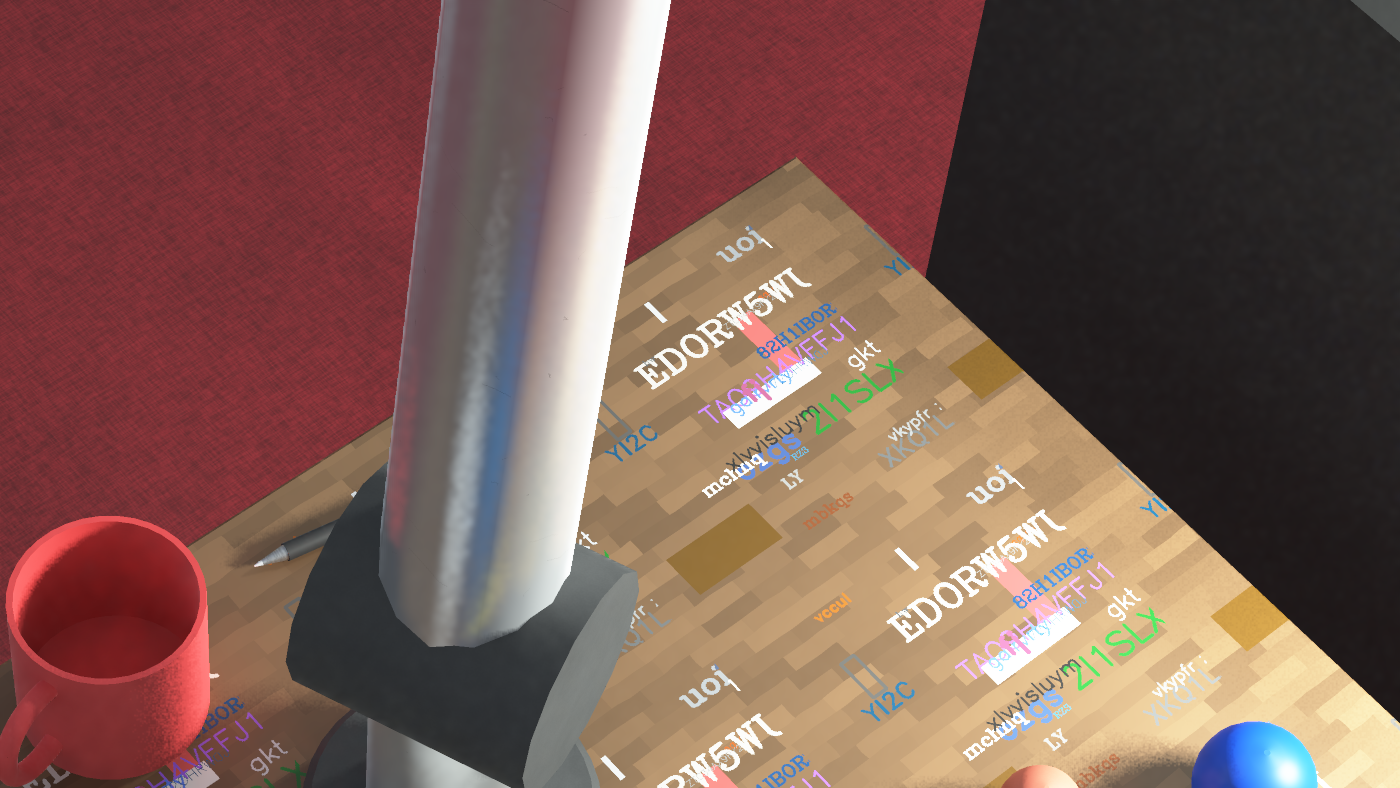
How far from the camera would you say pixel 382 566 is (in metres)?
1.558

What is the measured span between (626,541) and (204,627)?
0.749 ft

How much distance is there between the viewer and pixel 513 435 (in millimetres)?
1458

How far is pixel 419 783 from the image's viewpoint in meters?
1.642

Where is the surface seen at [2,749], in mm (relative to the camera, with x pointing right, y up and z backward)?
(-301, -154, -1692)

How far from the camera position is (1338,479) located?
6.656 feet

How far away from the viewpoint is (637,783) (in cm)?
177.9

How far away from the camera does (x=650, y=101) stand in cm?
136.7

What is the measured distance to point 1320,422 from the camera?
6.609 ft

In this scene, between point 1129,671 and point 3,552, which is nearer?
point 1129,671

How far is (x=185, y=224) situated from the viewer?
2.762 m

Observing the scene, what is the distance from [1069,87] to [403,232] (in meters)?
0.842

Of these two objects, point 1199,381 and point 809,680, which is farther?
point 1199,381

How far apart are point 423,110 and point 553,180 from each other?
1.497m

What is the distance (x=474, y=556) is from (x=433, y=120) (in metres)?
0.212

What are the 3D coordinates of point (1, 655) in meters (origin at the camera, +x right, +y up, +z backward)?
(-0.454, -0.170, -2.547)

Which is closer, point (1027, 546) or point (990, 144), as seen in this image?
point (1027, 546)

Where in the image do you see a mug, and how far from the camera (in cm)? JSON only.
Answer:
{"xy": [105, 628], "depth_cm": 179.8}
